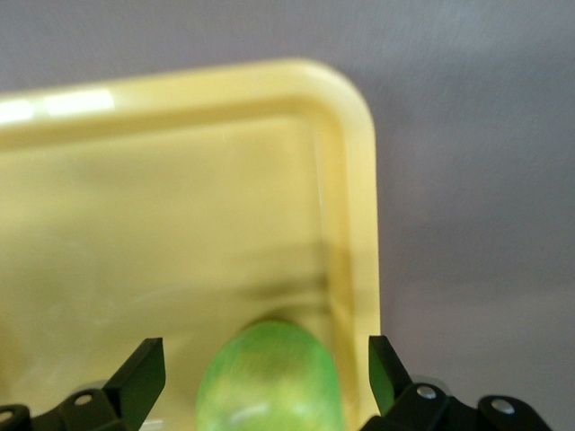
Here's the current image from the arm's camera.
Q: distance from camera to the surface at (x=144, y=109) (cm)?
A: 15 centimeters.
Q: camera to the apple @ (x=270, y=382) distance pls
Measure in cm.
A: 16 centimeters.
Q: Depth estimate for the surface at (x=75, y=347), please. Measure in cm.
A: 22 centimeters.
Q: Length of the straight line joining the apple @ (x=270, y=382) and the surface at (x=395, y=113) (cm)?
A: 15 centimeters.
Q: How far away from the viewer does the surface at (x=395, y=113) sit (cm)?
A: 18 centimeters.
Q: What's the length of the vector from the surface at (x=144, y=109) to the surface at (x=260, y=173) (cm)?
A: 6 centimeters.
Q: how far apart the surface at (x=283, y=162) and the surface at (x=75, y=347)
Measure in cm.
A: 18 centimeters.
